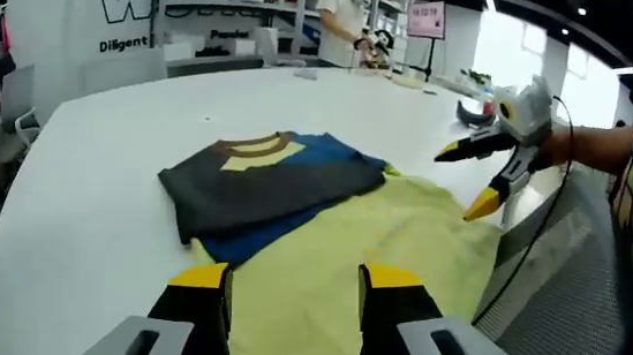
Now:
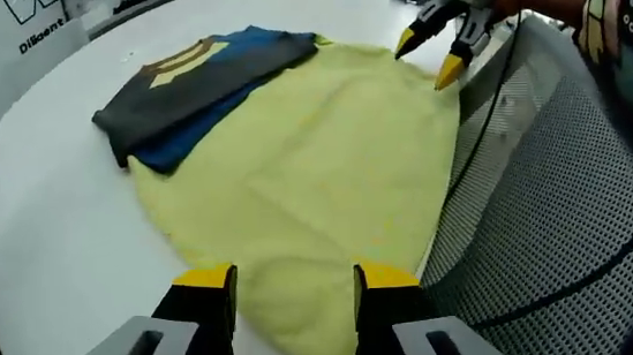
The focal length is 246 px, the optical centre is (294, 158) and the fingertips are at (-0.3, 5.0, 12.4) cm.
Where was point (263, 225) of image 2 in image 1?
[306, 343]
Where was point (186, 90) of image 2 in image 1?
[258, 189]
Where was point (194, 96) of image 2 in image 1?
[265, 200]
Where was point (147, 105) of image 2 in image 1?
[217, 189]
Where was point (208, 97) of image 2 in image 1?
[278, 207]
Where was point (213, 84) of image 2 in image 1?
[285, 193]
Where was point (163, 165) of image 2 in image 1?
[226, 261]
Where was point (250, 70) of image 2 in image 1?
[322, 189]
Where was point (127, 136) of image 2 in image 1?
[195, 217]
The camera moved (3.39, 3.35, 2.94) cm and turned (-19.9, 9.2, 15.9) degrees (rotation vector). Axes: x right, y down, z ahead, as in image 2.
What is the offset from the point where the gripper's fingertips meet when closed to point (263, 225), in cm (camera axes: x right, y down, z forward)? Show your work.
In image 1: (306, 343)
Lens distortion: too large to triangulate
Depth ≈ 16.0 cm
Right of the camera ≈ -2.1 cm
Down from the camera ≈ 4.5 cm
From the fingertips = (right, down, depth) - fingertips = (-2.1, 4.5, 16.0) - (-0.3, 5.0, 12.4) = (-1.8, -0.5, 3.6) cm
Between the fingers? no
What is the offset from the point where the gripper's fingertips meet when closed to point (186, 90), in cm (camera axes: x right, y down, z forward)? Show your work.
In image 1: (258, 189)
Lens distortion: too large to triangulate
Depth ≈ 26.6 cm
Right of the camera ≈ -13.1 cm
Down from the camera ≈ -8.2 cm
From the fingertips = (right, down, depth) - fingertips = (-13.1, -8.2, 26.6) - (-0.3, 5.0, 12.4) = (-12.8, -13.2, 14.2) cm
Between the fingers? no
